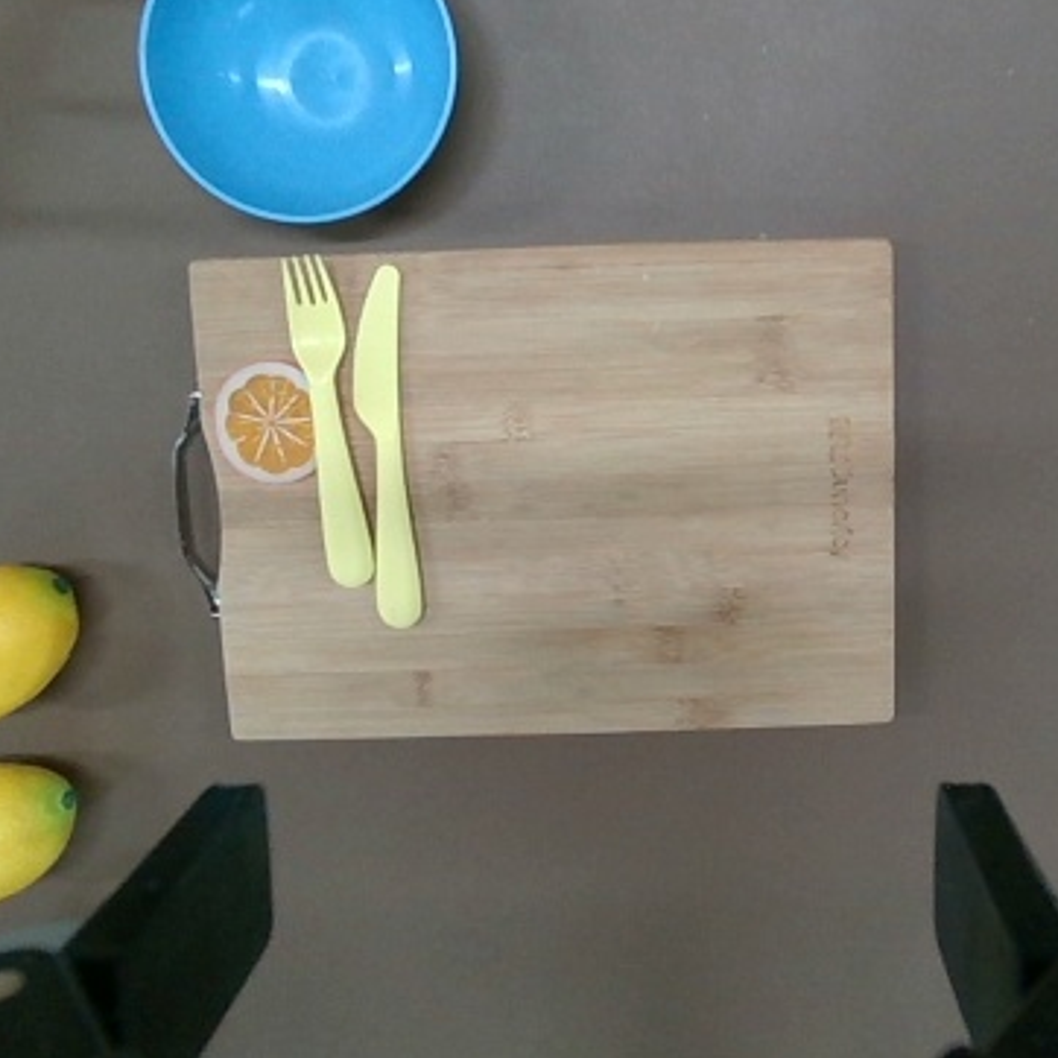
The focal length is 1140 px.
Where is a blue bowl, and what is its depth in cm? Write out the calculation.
Position in the image: (299, 48)
Opposite edges: (138, 58), (454, 58)
Apparent size = 454 - 138 = 316 px
Physical size ≈ 13.4 cm
Depth = focal length × physical size / apparent size = 1140 × 13.4 / 316 = 48.3 cm
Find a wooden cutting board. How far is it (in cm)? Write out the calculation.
Position in the image: (650, 428)
Opposite edges: (221, 499), (893, 481)
Apparent size = √((893 - 221)² + (499 - 481)²) = 672 px
Physical size ≈ 32.3 cm
Depth = focal length × physical size / apparent size = 1140 × 32.3 / 672 = 54.8 cm
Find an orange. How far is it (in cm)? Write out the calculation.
Position in the image: (267, 434)
Opposite edges: (265, 363), (265, 480)
Apparent size = 480 - 363 = 117 px
Physical size ≈ 5.6 cm
Depth = focal length × physical size / apparent size = 1140 × 5.6 / 117 = 54.6 cm
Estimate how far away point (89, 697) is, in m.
0.571
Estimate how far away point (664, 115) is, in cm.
53.4
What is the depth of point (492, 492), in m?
0.545
